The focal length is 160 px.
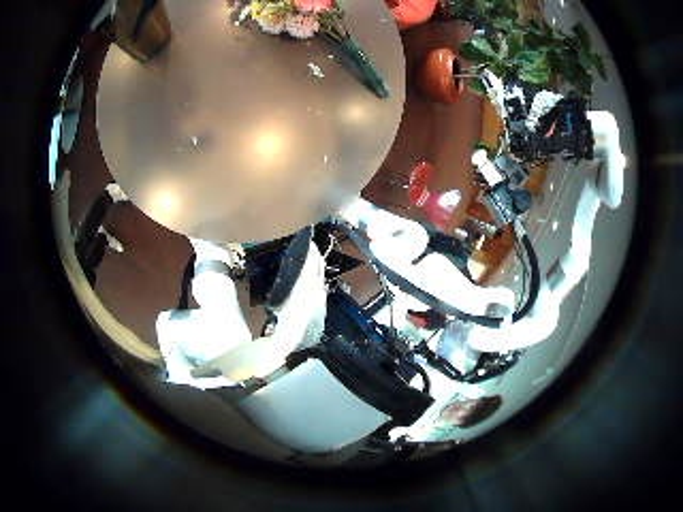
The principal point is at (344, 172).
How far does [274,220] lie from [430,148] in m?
2.493

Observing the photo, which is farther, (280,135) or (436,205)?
(436,205)

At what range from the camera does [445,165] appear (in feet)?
9.361

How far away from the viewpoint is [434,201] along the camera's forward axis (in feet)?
4.860

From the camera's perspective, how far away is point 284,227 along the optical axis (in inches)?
15.55

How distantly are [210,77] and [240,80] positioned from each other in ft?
0.201

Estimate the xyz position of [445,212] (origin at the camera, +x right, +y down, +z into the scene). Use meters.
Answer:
(0.946, 0.364, 1.342)

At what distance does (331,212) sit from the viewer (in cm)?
47.6

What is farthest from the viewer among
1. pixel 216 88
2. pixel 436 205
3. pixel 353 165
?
pixel 436 205

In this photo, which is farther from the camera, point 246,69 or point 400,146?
point 400,146

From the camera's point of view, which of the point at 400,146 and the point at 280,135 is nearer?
the point at 280,135

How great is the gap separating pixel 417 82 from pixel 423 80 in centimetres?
12.0

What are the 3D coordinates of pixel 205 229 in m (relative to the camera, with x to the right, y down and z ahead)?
(-0.305, 0.124, 0.274)

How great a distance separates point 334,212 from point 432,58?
5.968 ft

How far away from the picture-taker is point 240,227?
323mm

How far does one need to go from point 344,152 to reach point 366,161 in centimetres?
9.0

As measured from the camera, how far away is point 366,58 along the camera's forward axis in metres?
0.357

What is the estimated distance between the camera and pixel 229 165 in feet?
0.933

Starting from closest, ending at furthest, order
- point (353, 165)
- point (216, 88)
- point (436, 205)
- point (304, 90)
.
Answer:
1. point (216, 88)
2. point (304, 90)
3. point (353, 165)
4. point (436, 205)

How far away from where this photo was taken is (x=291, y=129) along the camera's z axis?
0.345 m

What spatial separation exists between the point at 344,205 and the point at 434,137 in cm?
239.4

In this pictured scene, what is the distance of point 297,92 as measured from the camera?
0.330 m

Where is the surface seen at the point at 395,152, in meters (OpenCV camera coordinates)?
(0.595, -0.241, 1.803)
